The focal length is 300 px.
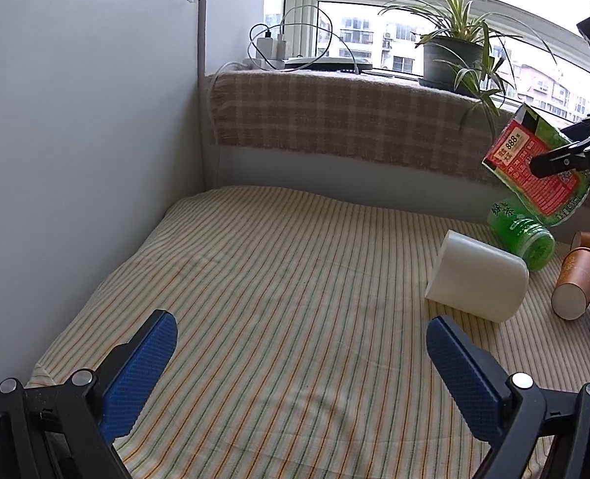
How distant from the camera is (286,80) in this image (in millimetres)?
443

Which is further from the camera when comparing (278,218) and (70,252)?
(278,218)

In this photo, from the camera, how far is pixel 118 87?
298 mm

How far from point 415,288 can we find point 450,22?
1.788 ft

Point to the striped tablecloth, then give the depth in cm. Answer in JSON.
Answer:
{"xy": [274, 312], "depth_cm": 27.5}

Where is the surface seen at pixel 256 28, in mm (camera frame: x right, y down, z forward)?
(-90, -486, 575)

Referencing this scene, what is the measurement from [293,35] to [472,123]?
2.912 ft

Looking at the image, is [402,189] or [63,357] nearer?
[63,357]

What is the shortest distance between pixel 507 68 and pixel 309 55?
845mm

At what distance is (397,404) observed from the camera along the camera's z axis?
7.66 inches

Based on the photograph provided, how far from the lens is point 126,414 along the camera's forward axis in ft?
0.21

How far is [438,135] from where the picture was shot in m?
0.43

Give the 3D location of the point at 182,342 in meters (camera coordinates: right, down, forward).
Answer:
(-0.096, 0.088, 0.236)

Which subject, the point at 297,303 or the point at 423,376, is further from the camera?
the point at 297,303

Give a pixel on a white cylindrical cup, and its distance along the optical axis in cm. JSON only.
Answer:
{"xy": [477, 282], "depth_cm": 23.9}

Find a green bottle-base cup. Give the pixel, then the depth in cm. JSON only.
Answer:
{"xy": [521, 233], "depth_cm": 32.6}

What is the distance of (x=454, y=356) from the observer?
0.08 m

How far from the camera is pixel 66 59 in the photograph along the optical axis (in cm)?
20.3

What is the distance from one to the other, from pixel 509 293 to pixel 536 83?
128.8 centimetres

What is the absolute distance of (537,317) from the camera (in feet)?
0.85
